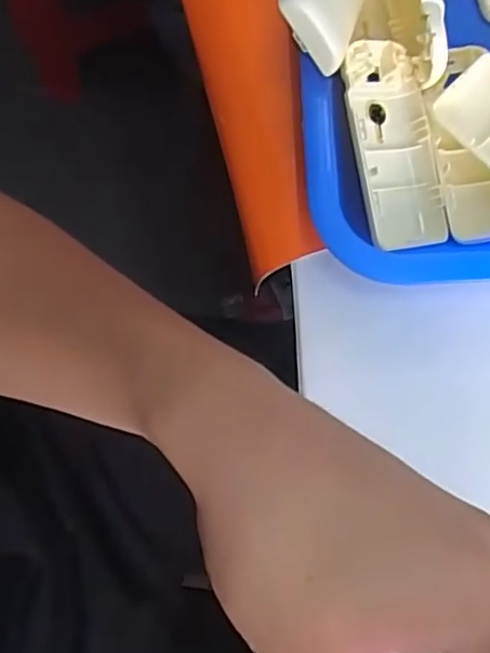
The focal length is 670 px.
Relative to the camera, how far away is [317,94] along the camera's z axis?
1.101ft

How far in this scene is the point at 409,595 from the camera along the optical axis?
18.1 cm

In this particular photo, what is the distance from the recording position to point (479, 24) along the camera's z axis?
370 mm

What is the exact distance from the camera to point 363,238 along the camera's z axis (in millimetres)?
323

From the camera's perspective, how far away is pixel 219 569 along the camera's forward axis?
20.1 cm

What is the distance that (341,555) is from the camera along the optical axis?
0.604 ft

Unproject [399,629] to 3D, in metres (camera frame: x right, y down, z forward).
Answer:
(0.043, 0.082, 0.182)

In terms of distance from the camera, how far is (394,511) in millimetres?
197

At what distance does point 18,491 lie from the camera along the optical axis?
395 millimetres

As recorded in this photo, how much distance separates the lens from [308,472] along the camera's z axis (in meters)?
0.20
